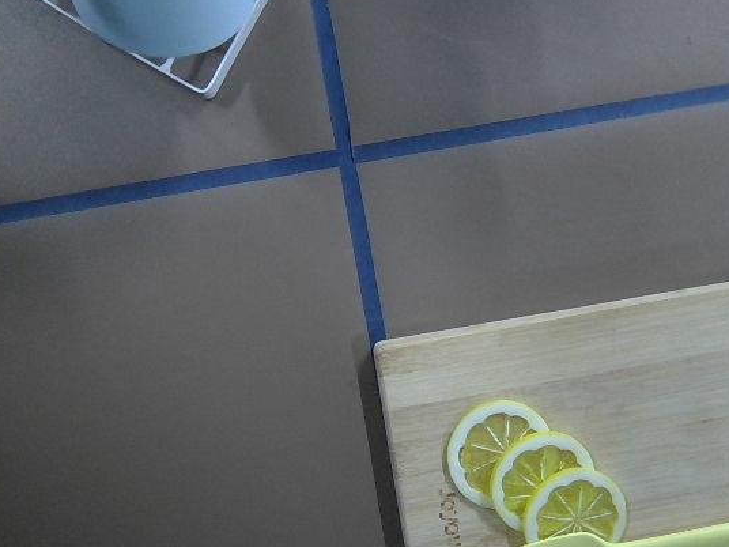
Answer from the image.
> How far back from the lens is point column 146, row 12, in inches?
9.7in.
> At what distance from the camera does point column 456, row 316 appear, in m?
0.368m.
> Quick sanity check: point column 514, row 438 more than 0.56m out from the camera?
No.
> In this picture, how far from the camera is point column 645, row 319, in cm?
35.8cm.
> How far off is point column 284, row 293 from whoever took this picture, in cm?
36.6cm.
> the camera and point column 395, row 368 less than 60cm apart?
Yes.
